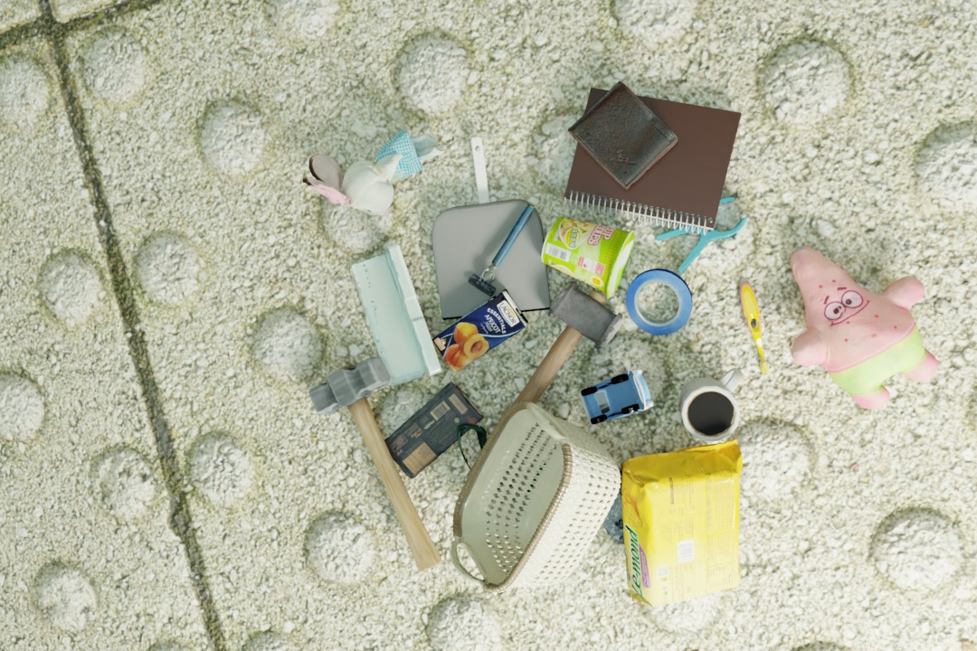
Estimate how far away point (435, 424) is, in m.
1.24
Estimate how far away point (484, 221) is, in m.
1.20
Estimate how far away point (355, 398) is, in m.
1.21
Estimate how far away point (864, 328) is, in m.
1.05
